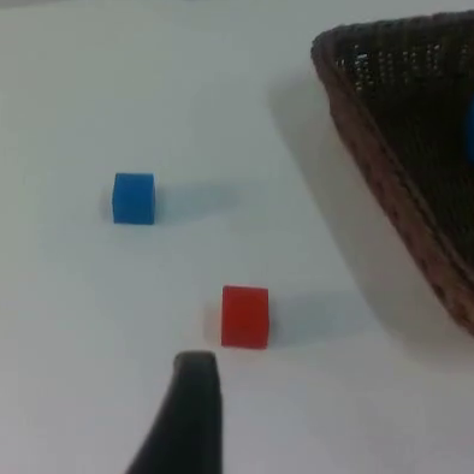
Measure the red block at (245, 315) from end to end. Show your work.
Real size: about 3.7 cm
Opposite edges: (245, 288), (245, 347)
Size in pixels = 347 - 288 = 59 px
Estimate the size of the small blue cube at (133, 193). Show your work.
Real size: about 3.7 cm
Opposite edges: (133, 173), (133, 223)
Size in pixels = 223 - 173 = 50 px
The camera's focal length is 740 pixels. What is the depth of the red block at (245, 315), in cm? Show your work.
Depth = focal length * real size / size in pixels = 740 * 3.7 / 59 = 46.4 cm
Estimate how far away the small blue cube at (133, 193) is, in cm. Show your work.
Depth = focal length * real size / size in pixels = 740 * 3.7 / 50 = 54.8 cm
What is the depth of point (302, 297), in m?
0.503
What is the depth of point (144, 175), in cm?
54.5
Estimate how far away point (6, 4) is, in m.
0.761
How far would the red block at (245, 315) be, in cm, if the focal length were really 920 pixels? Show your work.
Depth = focal length * real size / size in pixels = 920 * 3.7 / 59 = 57.7 cm
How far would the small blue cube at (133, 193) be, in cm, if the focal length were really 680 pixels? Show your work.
Depth = focal length * real size / size in pixels = 680 * 3.7 / 50 = 50.3 cm
